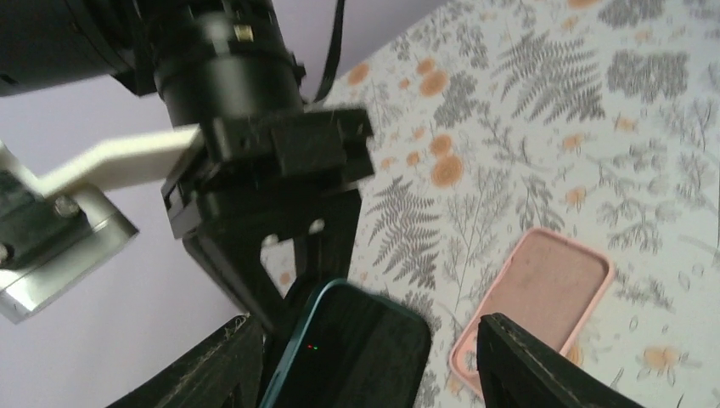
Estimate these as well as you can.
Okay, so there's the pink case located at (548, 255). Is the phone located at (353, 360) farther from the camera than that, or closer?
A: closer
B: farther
A: closer
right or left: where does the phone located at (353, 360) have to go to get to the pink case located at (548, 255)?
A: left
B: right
B: right
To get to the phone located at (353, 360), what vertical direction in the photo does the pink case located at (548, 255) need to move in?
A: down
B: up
A: down
